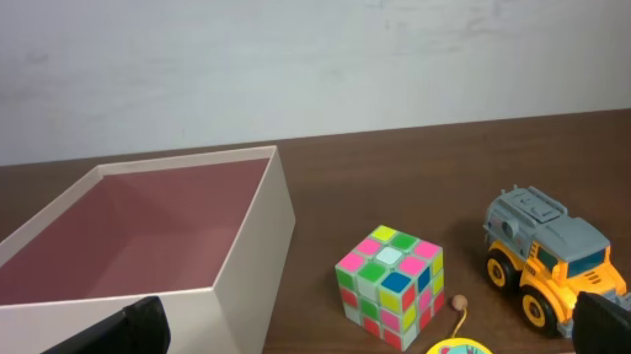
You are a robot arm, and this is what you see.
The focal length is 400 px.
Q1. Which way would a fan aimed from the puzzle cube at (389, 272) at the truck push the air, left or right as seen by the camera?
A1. right

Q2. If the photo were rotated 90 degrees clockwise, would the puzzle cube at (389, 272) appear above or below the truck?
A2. above

